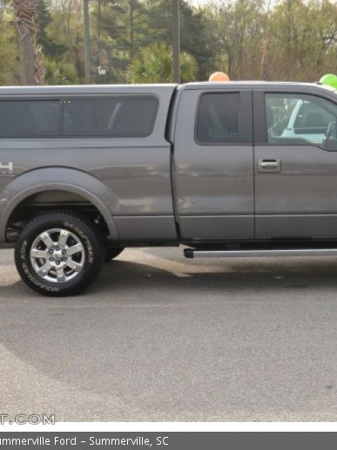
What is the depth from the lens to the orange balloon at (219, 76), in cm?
1264.8
